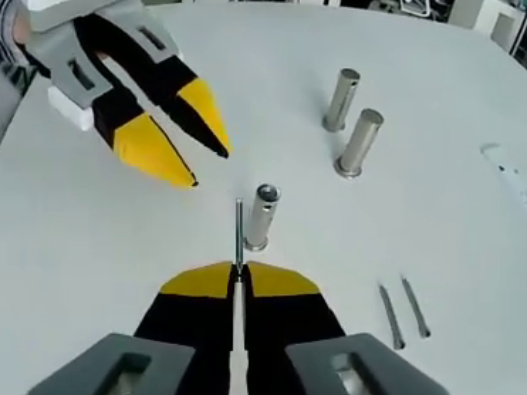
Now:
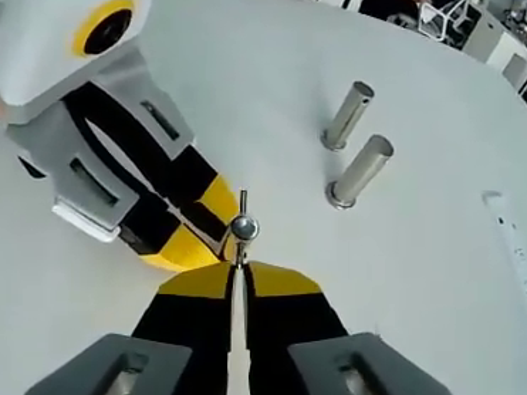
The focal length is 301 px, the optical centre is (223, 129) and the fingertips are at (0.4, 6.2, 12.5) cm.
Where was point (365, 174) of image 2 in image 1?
[363, 144]
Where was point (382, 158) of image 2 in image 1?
[375, 127]
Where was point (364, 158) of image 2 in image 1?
[360, 131]
